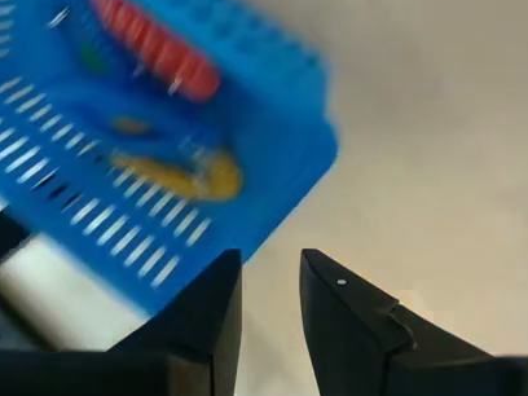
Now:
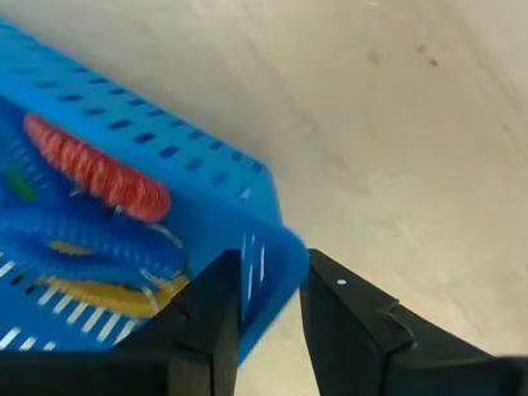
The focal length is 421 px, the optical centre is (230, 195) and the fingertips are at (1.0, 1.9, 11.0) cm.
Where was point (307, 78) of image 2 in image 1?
out of view
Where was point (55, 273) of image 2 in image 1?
[116, 146]
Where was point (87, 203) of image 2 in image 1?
[147, 83]
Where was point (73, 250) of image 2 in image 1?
[131, 127]
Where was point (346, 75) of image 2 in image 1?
out of view
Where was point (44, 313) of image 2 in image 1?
[107, 183]
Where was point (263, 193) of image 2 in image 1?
[314, 88]
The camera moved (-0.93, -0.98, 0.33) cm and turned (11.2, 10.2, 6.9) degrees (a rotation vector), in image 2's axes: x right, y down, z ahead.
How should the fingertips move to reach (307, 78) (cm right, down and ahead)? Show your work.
In image 1: out of view, so can't triangulate
Depth ~ 12.6 cm
Right of the camera = (x - centre x) * depth / focal length = (307 - 230) * 12.6 / 421 = 2.3 cm
Down from the camera = (y - centre y) * depth / focal length = (78 - 195) * 12.6 / 421 = -3.5 cm
Offset = (right, down, depth) - fingertips = (2.3, -3.5, 12.6) - (1.0, 1.9, 11.0) = (1.3, -5.4, 1.6) cm
Is that point where the fingertips would close? no
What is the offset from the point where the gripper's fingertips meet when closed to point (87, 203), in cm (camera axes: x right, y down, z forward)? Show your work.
In image 1: (147, 83)
Lens distortion: small
Corrected for the turn = (147, 83) rotated by (-11.2, -10.2, -6.9) degrees = (61, 180)
Shift in x = 61 - 87 = -26 px
Pixels from centre = 61 - 230 = -169 px
Depth = (focal length * move right - pixels from centre * move ahead) / shift = (421 * (-0.93) - (-169) * 0.33) / (-26) = (-391.53 - (-55.77)) / (-26) = -335.76 / (-26) = 12.9 cm
Right of the camera = (x - centre x) * depth / focal length = (87 - 230) * 12.9 / 421 = -4.4 cm
Down from the camera = (y - centre y) * depth / focal length = (203 - 195) * 12.9 / 421 = 0.2 cm
Offset = (right, down, depth) - fingertips = (-4.4, 0.2, 12.9) - (1.0, 1.9, 11.0) = (-5.4, -1.7, 1.9) cm
Is that point where the fingertips would close? no
